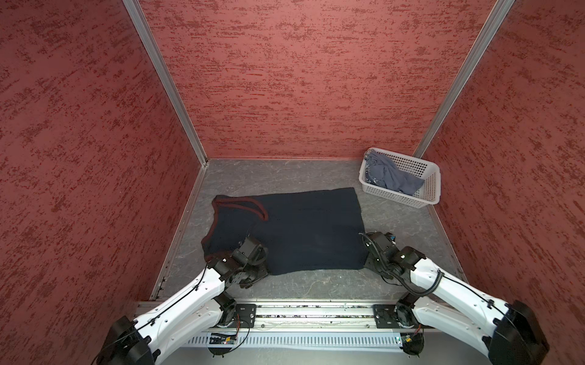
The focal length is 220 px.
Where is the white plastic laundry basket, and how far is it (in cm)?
(388, 176), 104.5 cm
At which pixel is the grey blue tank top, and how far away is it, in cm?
(379, 170), 103.8 cm
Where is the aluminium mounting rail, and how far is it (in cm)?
(284, 314), 76.6 cm
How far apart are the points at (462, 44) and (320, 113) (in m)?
0.588
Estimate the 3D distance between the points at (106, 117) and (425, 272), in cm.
96.9
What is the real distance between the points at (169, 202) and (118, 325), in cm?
61.0
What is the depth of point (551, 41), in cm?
60.0
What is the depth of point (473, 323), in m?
0.506
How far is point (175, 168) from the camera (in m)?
1.000
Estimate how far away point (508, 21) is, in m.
0.729
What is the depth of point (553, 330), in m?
0.588
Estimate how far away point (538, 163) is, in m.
0.628
